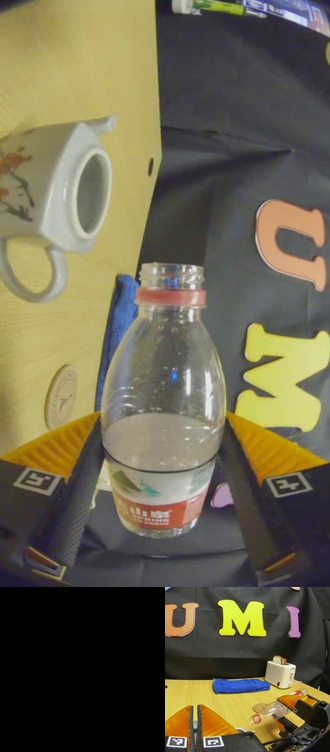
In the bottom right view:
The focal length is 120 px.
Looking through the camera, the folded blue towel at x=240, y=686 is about 63.9 centimetres away.
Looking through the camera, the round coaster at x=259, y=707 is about 48.2 centimetres away.
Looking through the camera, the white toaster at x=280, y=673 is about 68.6 centimetres away.
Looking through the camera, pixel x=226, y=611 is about 67.8 centimetres away.
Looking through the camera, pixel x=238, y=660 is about 75.7 centimetres away.
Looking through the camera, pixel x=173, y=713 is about 32.5 centimetres away.
